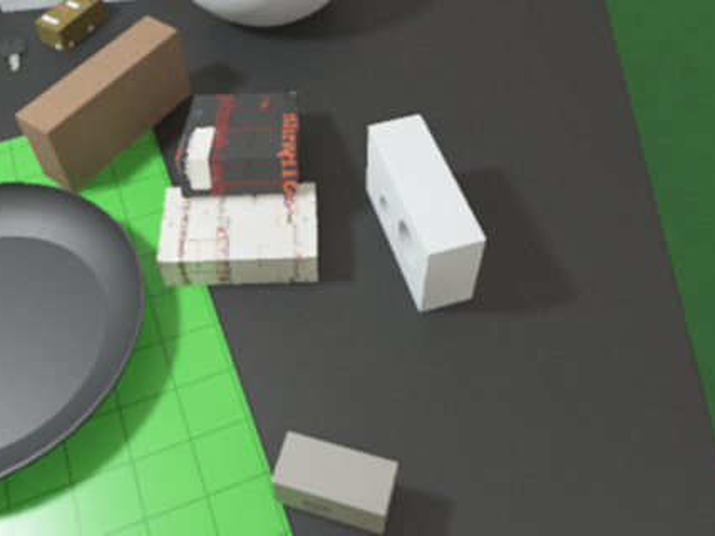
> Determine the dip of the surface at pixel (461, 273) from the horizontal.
~90 deg.
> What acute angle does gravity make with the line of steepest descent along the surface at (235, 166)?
~20 deg.
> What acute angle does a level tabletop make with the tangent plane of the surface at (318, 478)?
~0 deg.
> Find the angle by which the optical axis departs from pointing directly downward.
~34 deg.
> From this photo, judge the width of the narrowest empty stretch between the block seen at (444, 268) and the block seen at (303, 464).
~123 mm.
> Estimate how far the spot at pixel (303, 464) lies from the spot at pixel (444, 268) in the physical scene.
~155 mm.
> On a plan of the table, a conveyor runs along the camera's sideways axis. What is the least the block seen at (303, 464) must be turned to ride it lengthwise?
~15 deg.
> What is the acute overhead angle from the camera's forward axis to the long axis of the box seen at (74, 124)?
~33 deg.
